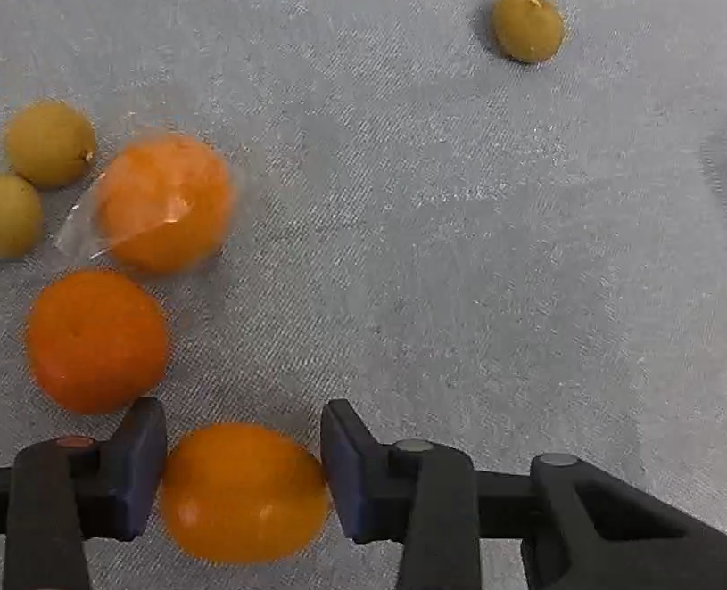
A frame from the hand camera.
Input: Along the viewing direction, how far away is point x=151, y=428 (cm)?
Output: around 11.9 centimeters
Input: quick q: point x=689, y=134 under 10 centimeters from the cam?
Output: no
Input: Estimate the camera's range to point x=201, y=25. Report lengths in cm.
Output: around 19.8 centimeters
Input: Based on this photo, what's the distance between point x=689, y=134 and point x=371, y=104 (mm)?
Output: around 123 millimeters
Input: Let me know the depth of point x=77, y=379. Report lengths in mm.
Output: around 144 millimeters
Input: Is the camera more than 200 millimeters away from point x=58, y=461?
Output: no
